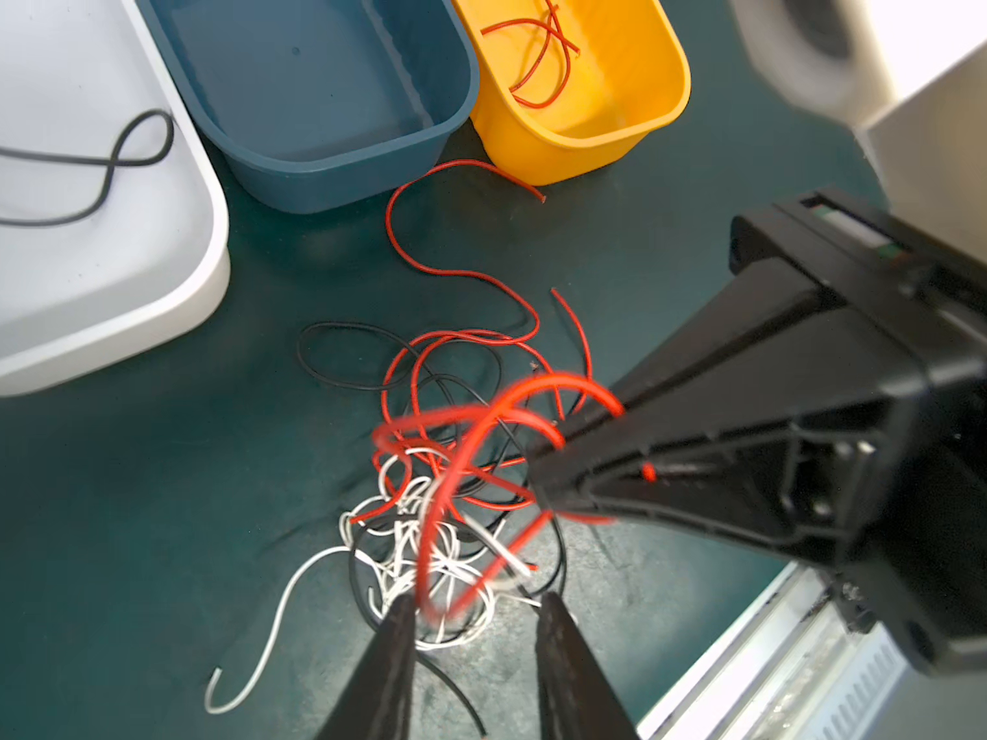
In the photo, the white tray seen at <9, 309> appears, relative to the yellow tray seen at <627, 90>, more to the left.
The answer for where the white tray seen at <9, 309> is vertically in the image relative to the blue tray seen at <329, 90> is down.
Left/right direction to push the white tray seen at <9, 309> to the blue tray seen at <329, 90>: right.
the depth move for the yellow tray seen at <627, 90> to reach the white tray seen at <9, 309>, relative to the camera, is closer
